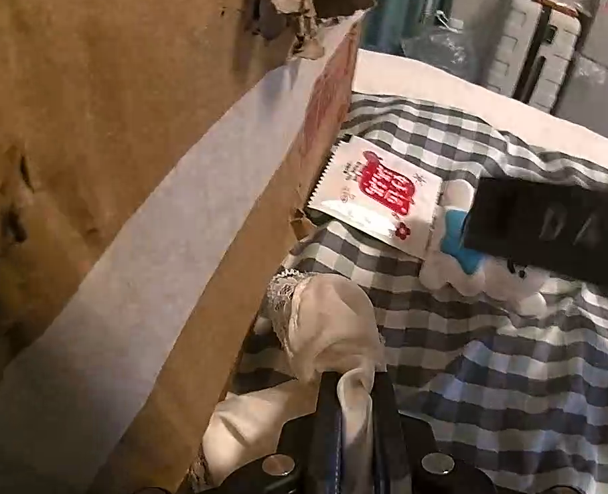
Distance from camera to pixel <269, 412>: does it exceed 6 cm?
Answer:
yes
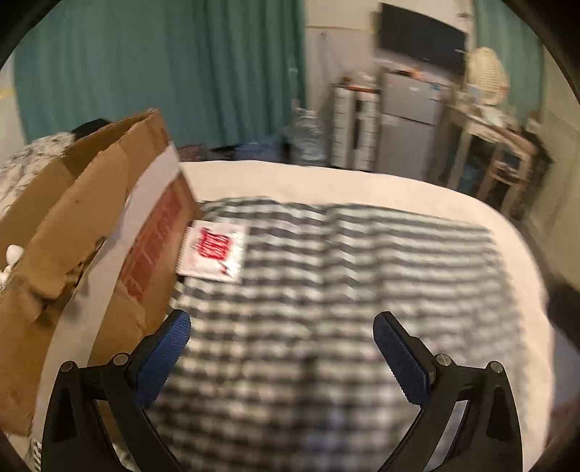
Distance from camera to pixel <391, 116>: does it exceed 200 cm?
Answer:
no
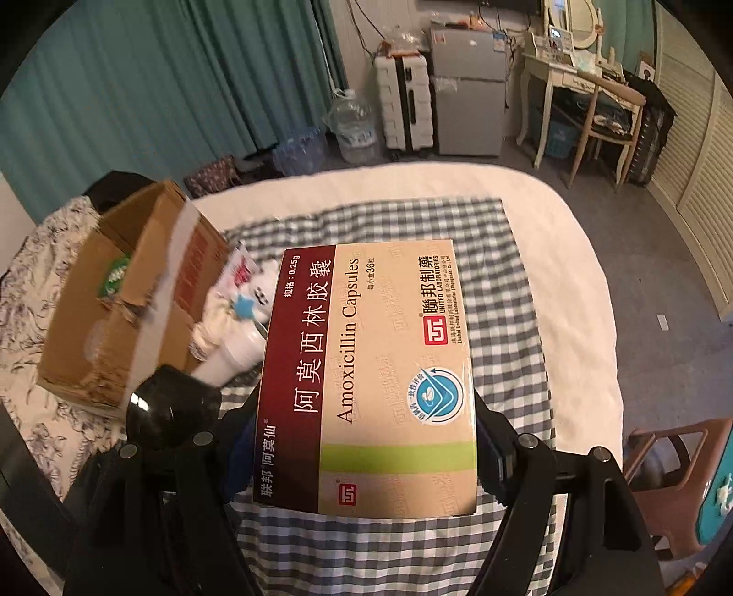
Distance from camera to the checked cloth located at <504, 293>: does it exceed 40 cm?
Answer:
no
